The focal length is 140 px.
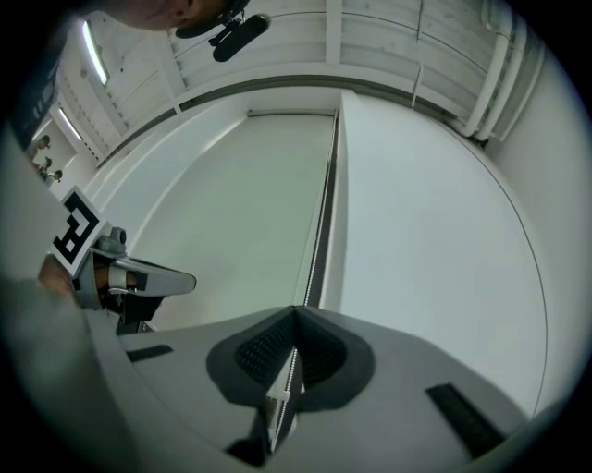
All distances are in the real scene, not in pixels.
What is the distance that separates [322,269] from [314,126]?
0.887 metres

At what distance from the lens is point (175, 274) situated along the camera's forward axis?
0.134 meters

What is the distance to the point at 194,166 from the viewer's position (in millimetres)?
606

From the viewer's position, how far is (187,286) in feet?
0.488

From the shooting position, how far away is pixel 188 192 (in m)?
0.515

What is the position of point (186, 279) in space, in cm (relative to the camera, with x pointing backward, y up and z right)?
(-14.8, -5.4, -14.4)

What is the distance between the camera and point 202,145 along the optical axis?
2.059ft

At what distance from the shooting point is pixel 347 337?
62 mm

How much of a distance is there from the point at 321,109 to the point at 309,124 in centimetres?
27.2

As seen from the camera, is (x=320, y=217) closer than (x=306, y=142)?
Yes

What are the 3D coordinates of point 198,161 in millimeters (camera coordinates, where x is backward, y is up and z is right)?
(-628, 432, -558)

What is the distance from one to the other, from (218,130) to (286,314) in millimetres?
1094

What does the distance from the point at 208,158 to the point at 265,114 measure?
2.189ft

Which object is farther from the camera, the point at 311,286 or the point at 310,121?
the point at 310,121

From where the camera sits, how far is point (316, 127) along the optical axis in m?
0.738

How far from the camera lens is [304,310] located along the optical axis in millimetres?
96

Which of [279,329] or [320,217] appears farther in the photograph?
[320,217]

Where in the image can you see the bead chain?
[319,231]
